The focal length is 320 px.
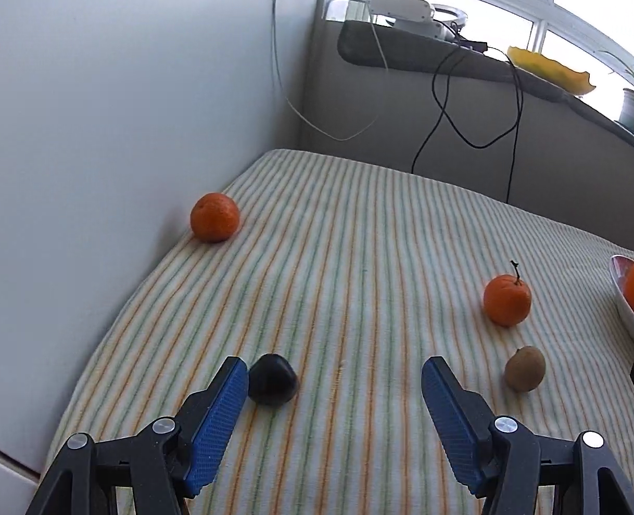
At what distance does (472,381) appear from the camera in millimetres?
157

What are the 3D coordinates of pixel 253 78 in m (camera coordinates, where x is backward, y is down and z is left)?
(-0.305, -0.195, 0.071)

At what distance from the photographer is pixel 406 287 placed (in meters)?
0.213

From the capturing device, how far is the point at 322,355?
0.166 meters

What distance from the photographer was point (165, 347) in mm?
156

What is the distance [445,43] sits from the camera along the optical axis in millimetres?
422

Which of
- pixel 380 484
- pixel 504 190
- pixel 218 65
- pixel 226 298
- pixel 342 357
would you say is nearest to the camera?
pixel 380 484

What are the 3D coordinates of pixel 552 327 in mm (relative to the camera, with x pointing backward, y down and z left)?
(-197, 53, -184)

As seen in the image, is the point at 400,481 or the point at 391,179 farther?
the point at 391,179

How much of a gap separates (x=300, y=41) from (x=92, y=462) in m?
0.532

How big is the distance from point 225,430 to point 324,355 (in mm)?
87

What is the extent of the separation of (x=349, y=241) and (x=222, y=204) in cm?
10.2

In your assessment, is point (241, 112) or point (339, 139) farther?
point (339, 139)

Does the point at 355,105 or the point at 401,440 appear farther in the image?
the point at 355,105

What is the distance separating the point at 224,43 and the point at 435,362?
283 mm

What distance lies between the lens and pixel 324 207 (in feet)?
0.946

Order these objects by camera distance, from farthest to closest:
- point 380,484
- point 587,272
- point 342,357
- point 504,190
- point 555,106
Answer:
1. point 504,190
2. point 555,106
3. point 587,272
4. point 342,357
5. point 380,484

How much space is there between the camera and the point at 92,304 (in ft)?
0.503

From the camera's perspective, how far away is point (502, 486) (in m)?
0.046

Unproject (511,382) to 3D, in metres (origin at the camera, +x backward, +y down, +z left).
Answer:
(-0.149, 0.071, -0.112)

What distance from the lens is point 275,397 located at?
0.130 metres

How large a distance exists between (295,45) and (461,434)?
1.638 feet

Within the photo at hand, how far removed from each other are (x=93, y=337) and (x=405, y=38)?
573 millimetres
